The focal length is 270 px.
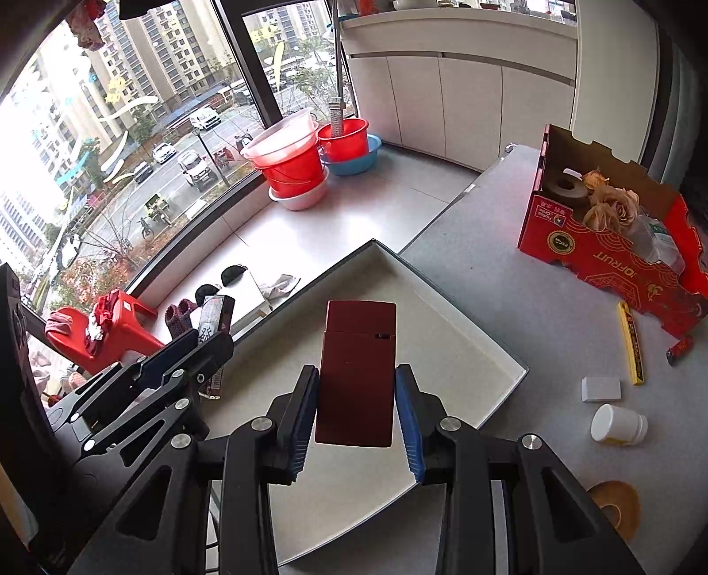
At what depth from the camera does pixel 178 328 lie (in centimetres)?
95.1

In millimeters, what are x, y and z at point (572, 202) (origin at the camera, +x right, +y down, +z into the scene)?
(309, -145, 282)

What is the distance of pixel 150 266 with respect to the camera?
112.9 centimetres

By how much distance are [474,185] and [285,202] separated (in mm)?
1085

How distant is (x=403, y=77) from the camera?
947mm

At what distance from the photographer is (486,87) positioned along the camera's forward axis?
0.729m

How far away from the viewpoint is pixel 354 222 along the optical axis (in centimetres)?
117.3

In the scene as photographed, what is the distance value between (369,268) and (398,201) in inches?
39.19

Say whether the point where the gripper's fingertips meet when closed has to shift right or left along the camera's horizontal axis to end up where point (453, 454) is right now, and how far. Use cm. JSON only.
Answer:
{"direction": "right", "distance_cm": 2.6}

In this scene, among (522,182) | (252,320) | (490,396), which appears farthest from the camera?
(252,320)

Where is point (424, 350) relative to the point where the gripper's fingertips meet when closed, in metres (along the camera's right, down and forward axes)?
(0.062, 0.008, 0.120)

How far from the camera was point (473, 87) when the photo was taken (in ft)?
2.526

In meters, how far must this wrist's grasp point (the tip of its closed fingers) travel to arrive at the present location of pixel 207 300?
0.116

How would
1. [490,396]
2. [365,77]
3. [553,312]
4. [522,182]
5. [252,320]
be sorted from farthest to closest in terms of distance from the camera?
1. [365,77]
2. [252,320]
3. [522,182]
4. [553,312]
5. [490,396]

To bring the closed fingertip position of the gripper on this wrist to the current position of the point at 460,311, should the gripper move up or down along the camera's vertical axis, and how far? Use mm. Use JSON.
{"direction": "up", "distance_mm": 29}

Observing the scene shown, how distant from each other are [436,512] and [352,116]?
1844 mm

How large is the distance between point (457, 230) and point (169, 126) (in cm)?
143.9

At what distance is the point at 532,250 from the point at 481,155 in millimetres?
1046

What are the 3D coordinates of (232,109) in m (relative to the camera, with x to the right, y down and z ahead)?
(-0.643, -1.002, 1.039)

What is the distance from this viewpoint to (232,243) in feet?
4.285

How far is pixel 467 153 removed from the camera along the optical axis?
1.085 meters

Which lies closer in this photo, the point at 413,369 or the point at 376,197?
the point at 413,369

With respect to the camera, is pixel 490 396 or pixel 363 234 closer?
pixel 490 396

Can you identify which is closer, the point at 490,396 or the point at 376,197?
the point at 490,396

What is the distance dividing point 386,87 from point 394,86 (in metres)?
0.062

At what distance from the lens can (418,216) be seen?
3.632 feet

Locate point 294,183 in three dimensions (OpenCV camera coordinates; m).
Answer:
(-0.293, -0.561, 1.171)
